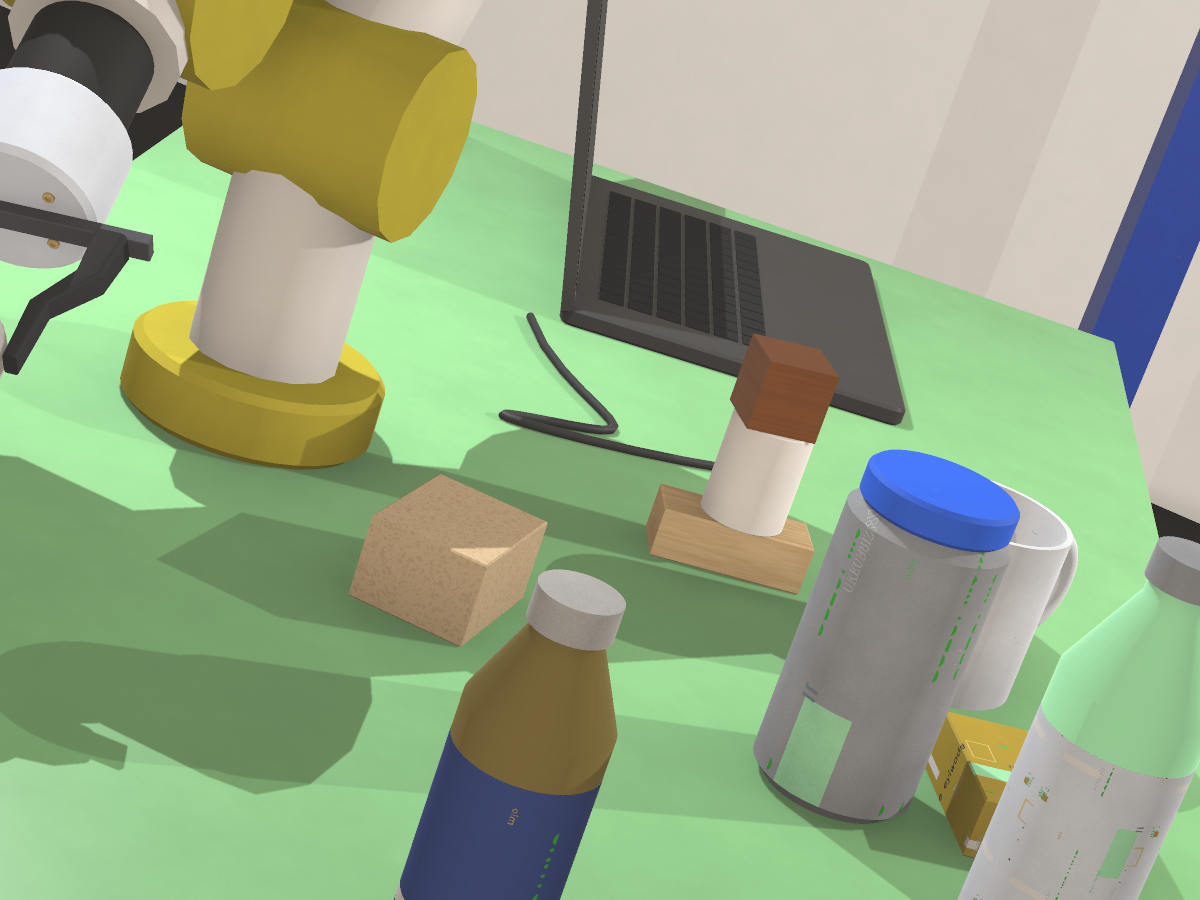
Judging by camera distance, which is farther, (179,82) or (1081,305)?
(179,82)

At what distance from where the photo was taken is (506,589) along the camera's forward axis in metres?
1.127

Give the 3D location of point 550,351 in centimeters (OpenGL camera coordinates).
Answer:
(-2.9, 5.8, -148.1)

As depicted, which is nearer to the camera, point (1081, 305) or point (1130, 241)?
point (1130, 241)

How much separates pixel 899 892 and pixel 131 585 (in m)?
0.342

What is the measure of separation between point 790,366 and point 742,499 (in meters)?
0.073

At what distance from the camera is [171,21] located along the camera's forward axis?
104.7 centimetres

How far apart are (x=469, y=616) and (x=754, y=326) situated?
579 mm

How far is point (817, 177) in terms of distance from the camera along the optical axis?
4591 mm

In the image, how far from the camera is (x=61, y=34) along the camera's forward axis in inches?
40.25

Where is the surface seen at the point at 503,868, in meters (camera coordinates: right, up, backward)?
(-0.031, -0.136, -0.820)

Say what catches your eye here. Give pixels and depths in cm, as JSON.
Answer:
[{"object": "box", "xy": [447, 559], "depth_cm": 108.7}, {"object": "jar", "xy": [886, 636], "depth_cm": 102.0}]

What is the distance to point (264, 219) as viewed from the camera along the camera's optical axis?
46.83 inches

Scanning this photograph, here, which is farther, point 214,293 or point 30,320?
point 214,293

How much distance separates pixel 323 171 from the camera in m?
1.164

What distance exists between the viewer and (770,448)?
1.233 meters

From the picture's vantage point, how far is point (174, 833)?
889 mm

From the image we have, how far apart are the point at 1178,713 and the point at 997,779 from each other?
0.174m
